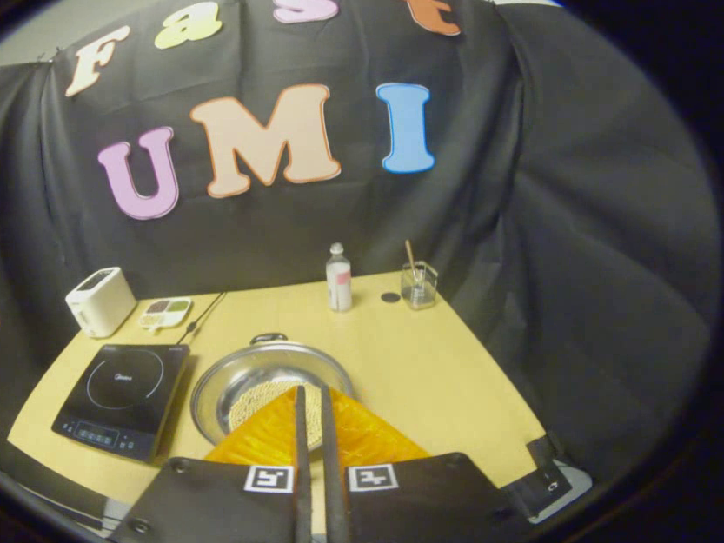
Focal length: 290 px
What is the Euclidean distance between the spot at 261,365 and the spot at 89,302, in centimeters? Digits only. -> 55.1
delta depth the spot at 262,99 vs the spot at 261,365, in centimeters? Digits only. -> 8.4
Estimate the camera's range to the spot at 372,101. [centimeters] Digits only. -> 61.1
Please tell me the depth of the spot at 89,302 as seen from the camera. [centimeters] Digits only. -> 47.6
